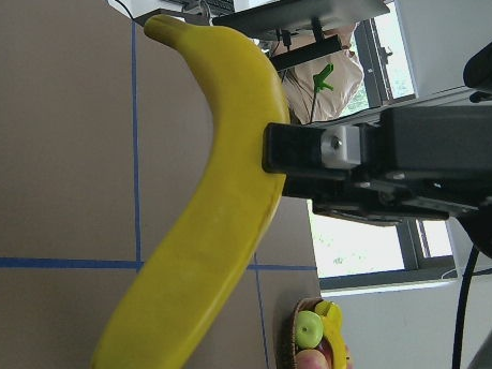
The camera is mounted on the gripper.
camera depth of the green apple at x=307, y=325 (centimeters): 107
object width the green apple at x=307, y=325 (centimeters): 6
